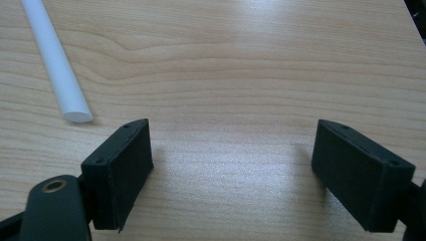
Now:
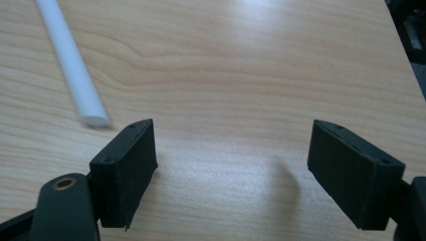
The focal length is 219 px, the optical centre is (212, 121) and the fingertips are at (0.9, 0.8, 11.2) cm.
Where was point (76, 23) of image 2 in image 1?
[61, 22]
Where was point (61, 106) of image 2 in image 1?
[47, 106]
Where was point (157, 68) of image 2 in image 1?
[142, 61]
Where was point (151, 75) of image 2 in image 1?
[136, 68]
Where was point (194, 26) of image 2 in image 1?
[182, 15]
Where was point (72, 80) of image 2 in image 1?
[55, 78]
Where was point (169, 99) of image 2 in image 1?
[154, 91]
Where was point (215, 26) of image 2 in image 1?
[208, 14]
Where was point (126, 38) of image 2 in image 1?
[111, 33]
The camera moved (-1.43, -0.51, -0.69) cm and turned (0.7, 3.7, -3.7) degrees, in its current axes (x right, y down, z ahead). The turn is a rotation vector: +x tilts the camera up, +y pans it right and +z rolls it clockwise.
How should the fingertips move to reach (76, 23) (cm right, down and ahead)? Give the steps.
In image 1: (61, 22)
Lens distortion: small
Corrected for the turn = (61, 22) rotated by (-0.7, -3.7, 3.7) degrees = (47, 10)
Parallax in x = 47 - 76 = -29 px
Pixels from centre = 47 - 212 = -165 px
Depth = (focal length * move right - pixels from centre * move ahead) / parallax = (219 * (-1.43) - (-165) * (-0.69)) / (-29) = (-313.17 - 113.85) / (-29) = -427.02 / (-29) = 14.7 cm
Right of the camera = (x - centre x) * depth / focal length = (76 - 212) * 14.7 / 219 = -9.1 cm
Down from the camera = (y - centre y) * depth / focal length = (23 - 121) * 14.7 / 219 = -6.6 cm
Offset = (right, down, depth) - fingertips = (-9.1, -6.6, 14.7) - (0.9, 0.8, 11.2) = (-10.0, -7.4, 3.5) cm
If I closed now, would that point be between the fingertips? no
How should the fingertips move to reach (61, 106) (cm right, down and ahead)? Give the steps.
In image 1: (47, 106)
Lens distortion: small
Corrected for the turn = (47, 106) rotated by (-0.7, -3.7, 3.7) degrees = (25, 96)
Parallax in x = 25 - 61 = -36 px
Pixels from centre = 25 - 212 = -187 px
Depth = (focal length * move right - pixels from centre * move ahead) / parallax = (219 * (-1.43) - (-187) * (-0.69)) / (-36) = (-313.17 - 129.03) / (-36) = -442.2 / (-36) = 12.3 cm
Right of the camera = (x - centre x) * depth / focal length = (61 - 212) * 12.3 / 219 = -8.5 cm
Down from the camera = (y - centre y) * depth / focal length = (106 - 121) * 12.3 / 219 = -0.8 cm
Offset = (right, down, depth) - fingertips = (-8.5, -0.8, 12.3) - (0.9, 0.8, 11.2) = (-9.4, -1.6, 1.1) cm
If I closed now, would that point be between the fingertips? no
